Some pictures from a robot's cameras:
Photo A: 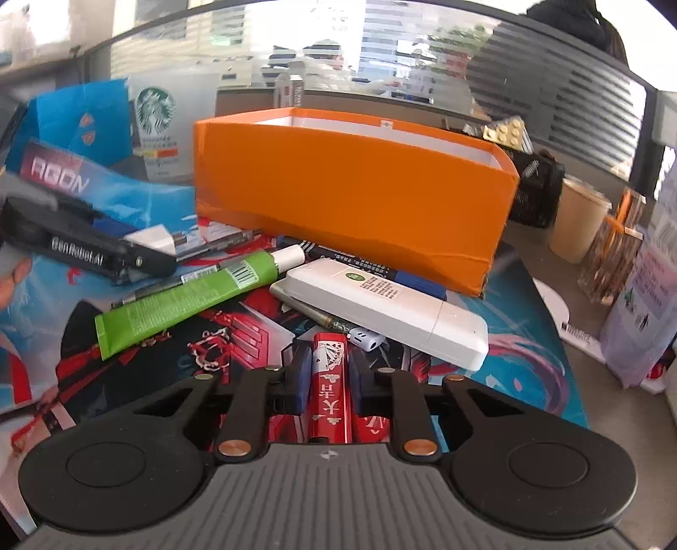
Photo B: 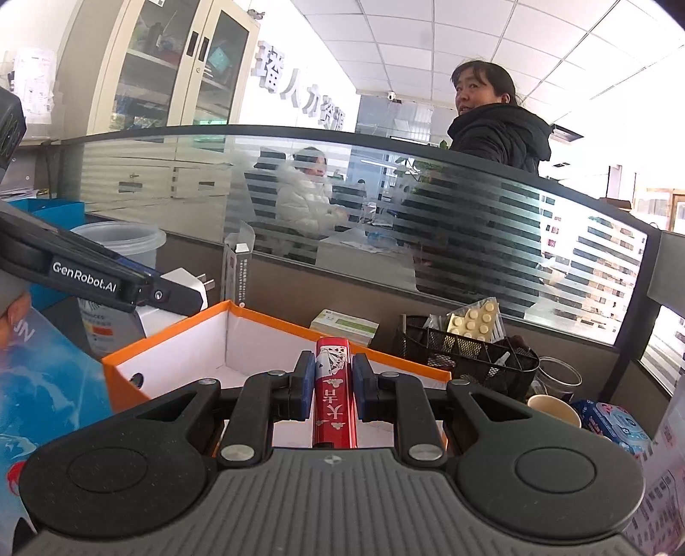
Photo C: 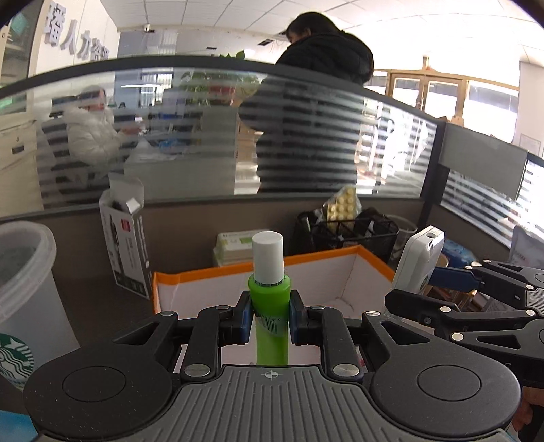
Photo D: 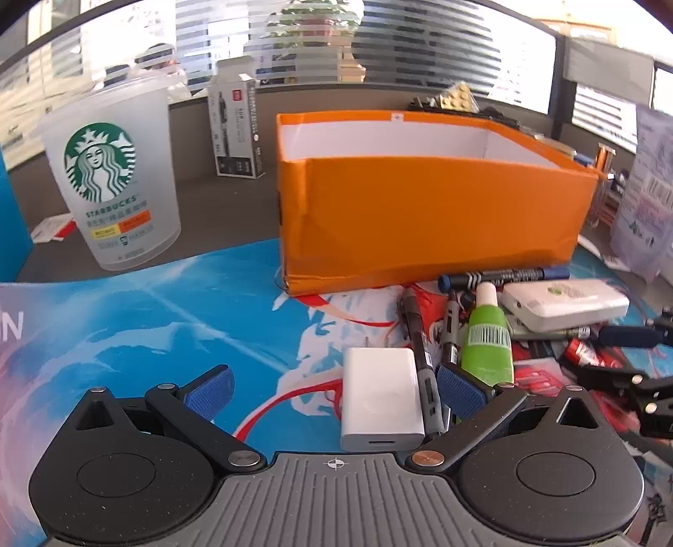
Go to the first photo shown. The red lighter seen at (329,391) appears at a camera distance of 0.116 m.
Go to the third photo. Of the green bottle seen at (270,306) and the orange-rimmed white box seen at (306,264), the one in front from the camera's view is the green bottle.
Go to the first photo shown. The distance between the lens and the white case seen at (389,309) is 0.173 m.
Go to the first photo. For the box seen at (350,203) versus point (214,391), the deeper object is the box seen at (350,203).
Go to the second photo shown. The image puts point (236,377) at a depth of 0.413 m.
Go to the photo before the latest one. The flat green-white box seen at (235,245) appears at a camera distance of 0.401 m.
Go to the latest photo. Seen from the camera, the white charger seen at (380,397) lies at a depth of 0.147 m.
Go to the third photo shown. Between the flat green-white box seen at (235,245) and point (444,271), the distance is 0.303 m.
